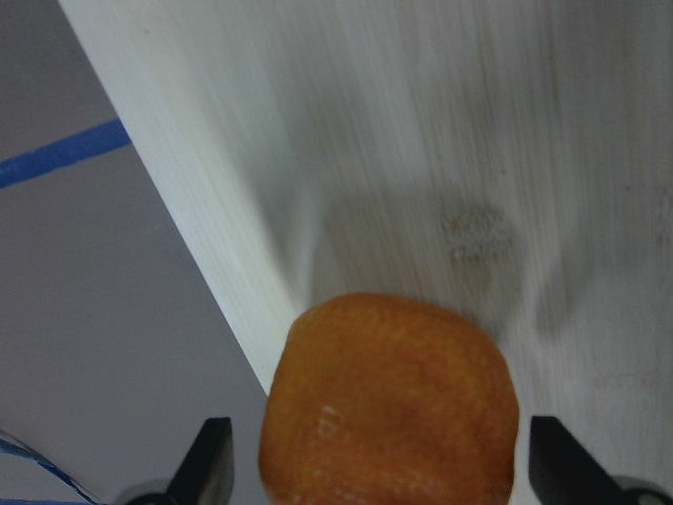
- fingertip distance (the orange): 0.049 m
